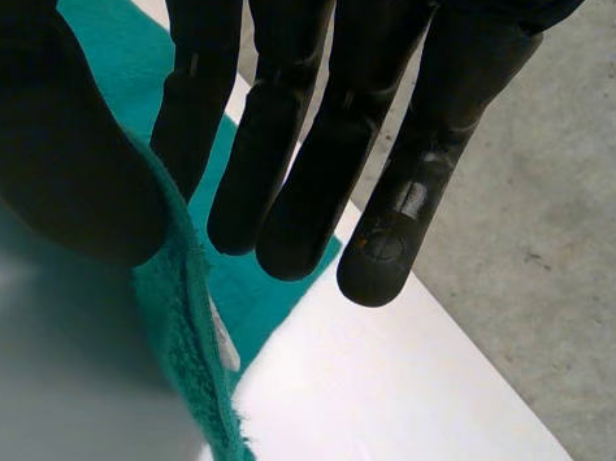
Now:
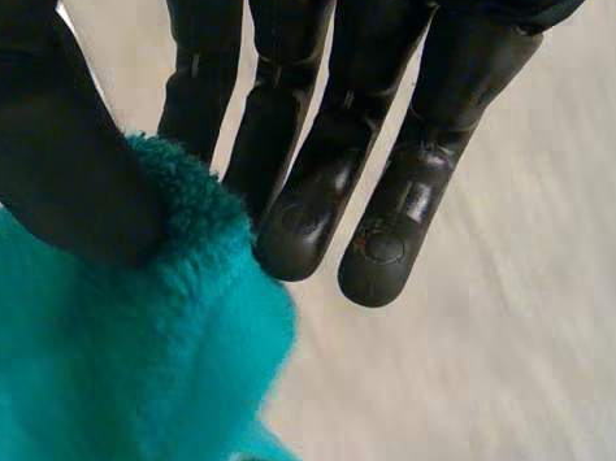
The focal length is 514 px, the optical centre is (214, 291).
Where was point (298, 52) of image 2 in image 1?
on the gripper
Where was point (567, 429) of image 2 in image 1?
out of view
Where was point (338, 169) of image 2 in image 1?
moved
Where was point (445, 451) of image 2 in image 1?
out of view
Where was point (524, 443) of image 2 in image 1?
out of view
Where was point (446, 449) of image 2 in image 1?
out of view
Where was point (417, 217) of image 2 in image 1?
moved
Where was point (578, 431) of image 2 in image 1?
out of view
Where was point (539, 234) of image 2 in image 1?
out of view
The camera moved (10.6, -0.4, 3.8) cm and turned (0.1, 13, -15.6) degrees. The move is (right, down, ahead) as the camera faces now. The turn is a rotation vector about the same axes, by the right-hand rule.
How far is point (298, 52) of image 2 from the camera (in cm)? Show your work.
Same point in image 1: it moves with the camera, so can't triangulate
Estimated depth ≈ 12.9 cm
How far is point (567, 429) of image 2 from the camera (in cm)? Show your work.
Same point in image 1: out of view, so can't triangulate
Estimated depth ≈ 49.9 cm
